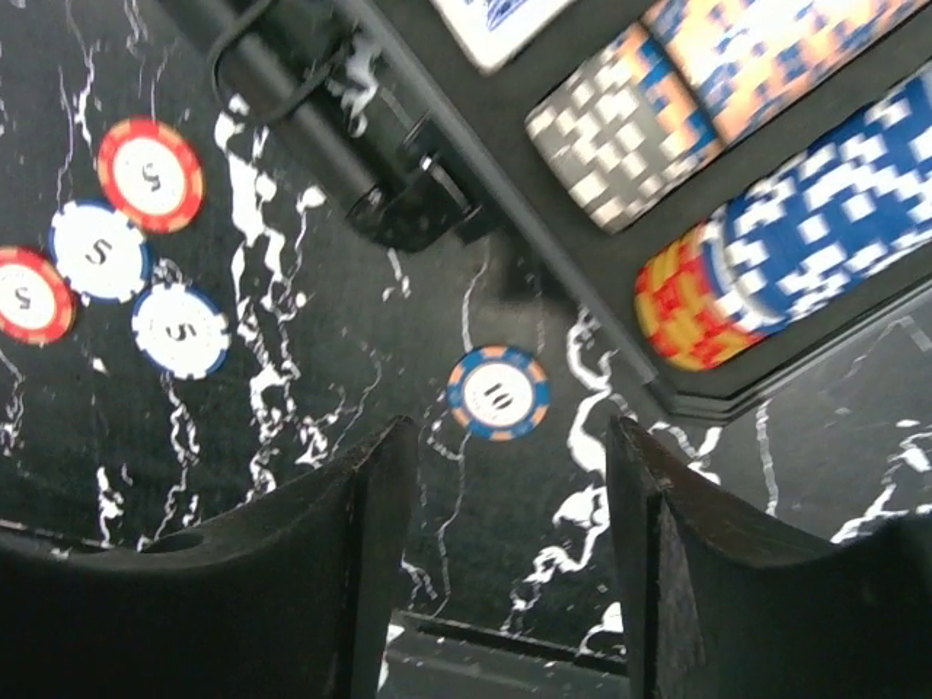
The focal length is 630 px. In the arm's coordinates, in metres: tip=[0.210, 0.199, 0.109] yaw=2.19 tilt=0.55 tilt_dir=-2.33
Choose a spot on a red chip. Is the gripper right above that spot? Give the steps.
Red chip: pixel (28, 302)
Spot straight below the gripper: (547, 317)
Error right in the image ~ -0.211 m
Error up in the image ~ 0.003 m
Image right, in the arm's axes = (cos(yaw), sin(yaw)) = (cos(2.19), sin(2.19)) = (-0.580, 0.814)
Image up, in the arm's axes = (-sin(yaw), cos(yaw)) = (-0.814, -0.580)
Move = error right * image right + error up * image up = -0.211 * (-0.580, 0.814) + 0.003 * (-0.814, -0.580) = (0.120, -0.173) m
Goal = tip + move = (0.210, 0.199) + (0.120, -0.173) = (0.330, 0.026) m
Length of the move = sqrt(0.120**2 + (-0.173)**2) = 0.211 m
Lined up (within 0.02 m)? 0.211 >= 0.02, so no
